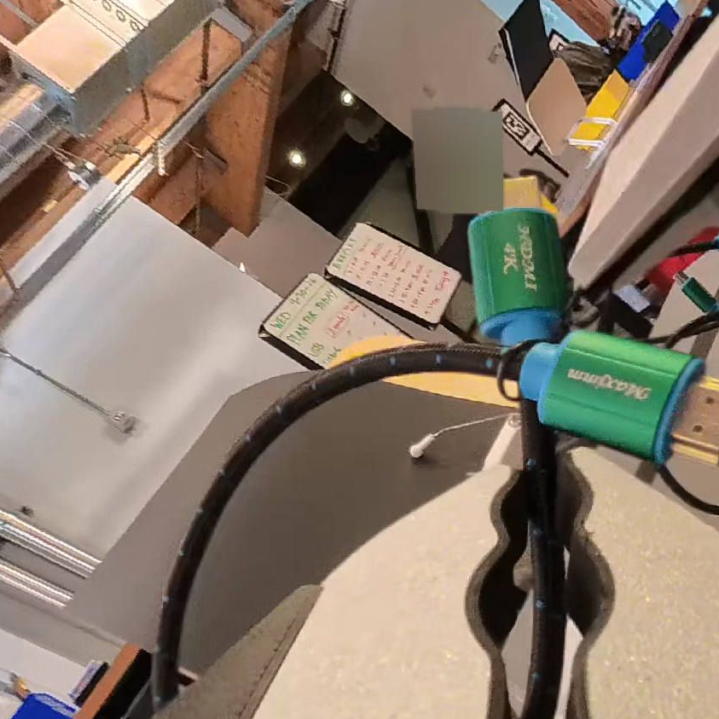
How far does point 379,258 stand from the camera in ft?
6.73

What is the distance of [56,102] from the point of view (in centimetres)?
378.7

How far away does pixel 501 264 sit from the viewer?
148 mm

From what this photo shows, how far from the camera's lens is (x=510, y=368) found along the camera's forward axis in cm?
13.4
